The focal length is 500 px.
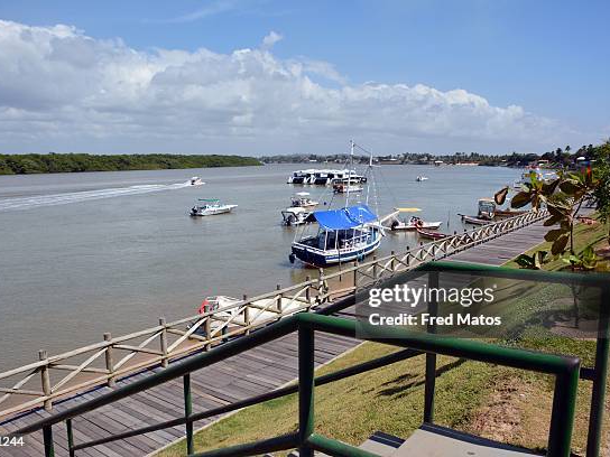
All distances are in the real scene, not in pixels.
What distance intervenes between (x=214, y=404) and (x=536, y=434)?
6.63 metres

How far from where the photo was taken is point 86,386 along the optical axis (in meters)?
10.9

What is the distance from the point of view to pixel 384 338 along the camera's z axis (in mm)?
1659

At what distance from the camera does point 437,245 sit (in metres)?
25.8

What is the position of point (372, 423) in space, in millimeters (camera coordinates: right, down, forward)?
(787, 2276, 5820)

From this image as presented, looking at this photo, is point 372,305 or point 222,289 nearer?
point 372,305

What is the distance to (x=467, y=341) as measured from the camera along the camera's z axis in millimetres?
1480

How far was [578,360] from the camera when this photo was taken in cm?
133

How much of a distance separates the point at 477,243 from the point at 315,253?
9025 millimetres

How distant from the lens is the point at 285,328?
6.13 feet

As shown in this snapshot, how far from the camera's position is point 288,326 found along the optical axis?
1856 mm

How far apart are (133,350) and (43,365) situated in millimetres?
2067

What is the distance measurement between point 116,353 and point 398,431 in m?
13.1

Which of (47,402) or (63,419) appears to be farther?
(47,402)

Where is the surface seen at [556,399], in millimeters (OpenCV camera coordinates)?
(669, 455, 1343)

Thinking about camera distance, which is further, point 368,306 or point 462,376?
point 462,376

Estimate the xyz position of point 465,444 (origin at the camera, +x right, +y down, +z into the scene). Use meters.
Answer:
(0.81, 1.09, 2.53)

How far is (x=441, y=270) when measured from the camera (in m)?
2.87

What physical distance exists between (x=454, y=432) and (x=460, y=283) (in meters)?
0.80

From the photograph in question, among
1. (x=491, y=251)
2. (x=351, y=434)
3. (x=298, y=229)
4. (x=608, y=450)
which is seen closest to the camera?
(x=608, y=450)

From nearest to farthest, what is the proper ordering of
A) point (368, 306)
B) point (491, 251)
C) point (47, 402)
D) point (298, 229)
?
point (368, 306)
point (47, 402)
point (491, 251)
point (298, 229)

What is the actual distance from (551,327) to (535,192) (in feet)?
12.9

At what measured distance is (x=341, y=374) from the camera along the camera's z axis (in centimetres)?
290
